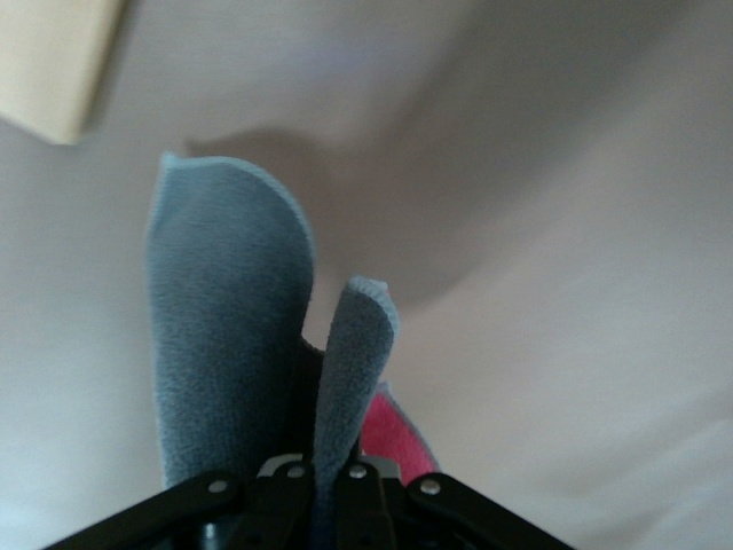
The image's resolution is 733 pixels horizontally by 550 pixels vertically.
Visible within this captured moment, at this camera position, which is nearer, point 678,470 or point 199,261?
point 199,261

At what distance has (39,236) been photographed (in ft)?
0.861

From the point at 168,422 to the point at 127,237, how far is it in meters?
0.165

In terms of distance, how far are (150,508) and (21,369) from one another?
1.010ft

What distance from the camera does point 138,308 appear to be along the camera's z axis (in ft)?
0.970

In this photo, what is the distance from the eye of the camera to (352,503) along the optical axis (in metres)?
0.101

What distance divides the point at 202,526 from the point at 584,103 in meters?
0.242

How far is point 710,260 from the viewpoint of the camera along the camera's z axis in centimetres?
28.3

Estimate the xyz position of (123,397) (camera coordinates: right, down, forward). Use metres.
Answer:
(-0.194, 0.095, 0.346)

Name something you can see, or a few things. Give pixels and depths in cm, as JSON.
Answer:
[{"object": "cloth", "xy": [229, 331], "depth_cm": 15.0}]

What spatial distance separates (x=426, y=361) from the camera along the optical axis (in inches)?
12.96

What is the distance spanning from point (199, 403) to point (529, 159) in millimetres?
203

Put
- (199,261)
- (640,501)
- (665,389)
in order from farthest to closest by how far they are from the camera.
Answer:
(640,501) → (665,389) → (199,261)

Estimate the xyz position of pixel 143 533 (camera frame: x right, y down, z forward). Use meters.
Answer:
(-0.048, 0.054, 0.093)

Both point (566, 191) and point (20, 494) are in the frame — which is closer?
point (566, 191)

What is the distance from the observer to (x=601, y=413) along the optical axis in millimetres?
365

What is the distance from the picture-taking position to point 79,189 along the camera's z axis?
0.246 meters

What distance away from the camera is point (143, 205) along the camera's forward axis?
253mm
